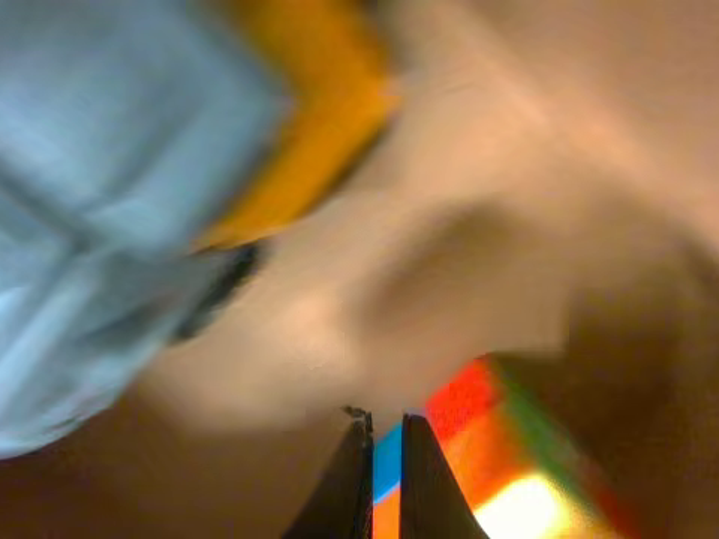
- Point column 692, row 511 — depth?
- I'd estimate 15.2 cm.
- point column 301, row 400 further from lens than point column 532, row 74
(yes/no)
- Yes
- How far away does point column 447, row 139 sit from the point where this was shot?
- Around 12.8 cm.
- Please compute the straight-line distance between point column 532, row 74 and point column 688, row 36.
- It's about 4.0 cm.
